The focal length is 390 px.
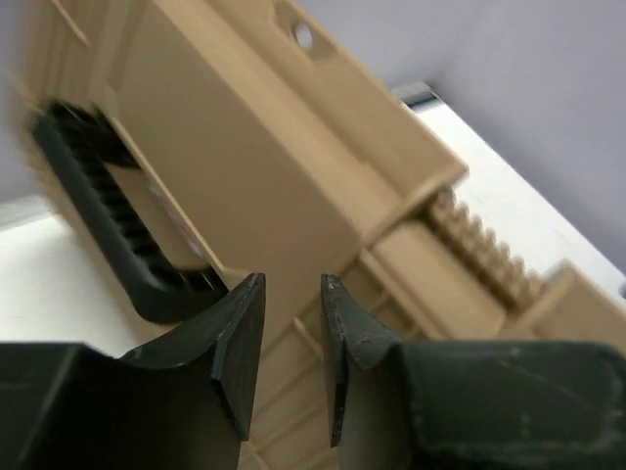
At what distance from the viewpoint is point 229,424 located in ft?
0.277

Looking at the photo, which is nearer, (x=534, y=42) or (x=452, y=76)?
(x=534, y=42)

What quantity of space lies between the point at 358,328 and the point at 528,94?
932 mm

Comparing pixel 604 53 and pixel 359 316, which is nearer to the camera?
pixel 359 316

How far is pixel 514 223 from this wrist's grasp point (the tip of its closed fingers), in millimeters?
738

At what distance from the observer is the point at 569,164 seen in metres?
0.812

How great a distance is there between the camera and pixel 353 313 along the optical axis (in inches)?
3.98

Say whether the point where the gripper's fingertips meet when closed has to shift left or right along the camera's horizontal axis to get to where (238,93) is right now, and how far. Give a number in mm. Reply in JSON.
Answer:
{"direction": "left", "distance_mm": 26}

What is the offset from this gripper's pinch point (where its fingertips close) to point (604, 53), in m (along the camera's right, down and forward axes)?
(0.557, -0.358, 0.551)

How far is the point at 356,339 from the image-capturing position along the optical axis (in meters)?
0.084

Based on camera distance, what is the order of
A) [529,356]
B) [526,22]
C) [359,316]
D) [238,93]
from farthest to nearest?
[526,22] → [238,93] → [359,316] → [529,356]

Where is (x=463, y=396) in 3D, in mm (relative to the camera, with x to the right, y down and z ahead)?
(13, 13, 32)

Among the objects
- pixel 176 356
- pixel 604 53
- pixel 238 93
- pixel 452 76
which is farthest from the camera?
pixel 452 76

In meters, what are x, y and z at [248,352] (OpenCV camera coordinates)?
(-0.016, 0.031, 0.105)

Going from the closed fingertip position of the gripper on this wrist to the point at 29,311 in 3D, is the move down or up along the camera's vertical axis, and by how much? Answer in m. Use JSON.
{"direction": "down", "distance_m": 0.069}

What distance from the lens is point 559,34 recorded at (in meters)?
0.740

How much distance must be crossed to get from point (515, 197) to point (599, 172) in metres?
0.169

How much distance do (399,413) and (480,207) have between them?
79.4 cm

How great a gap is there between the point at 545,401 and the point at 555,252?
2.786 ft

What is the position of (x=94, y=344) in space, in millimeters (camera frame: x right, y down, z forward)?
(-248, 124, 447)

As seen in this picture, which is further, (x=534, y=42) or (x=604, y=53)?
(x=534, y=42)

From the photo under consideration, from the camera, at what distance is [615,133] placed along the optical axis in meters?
0.734

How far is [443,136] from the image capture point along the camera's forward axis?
84.6cm

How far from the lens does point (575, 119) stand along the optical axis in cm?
77.5

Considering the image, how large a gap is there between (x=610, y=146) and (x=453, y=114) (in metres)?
0.318

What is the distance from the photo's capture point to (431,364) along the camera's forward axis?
3.3 centimetres

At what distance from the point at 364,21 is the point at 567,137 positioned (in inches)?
19.45
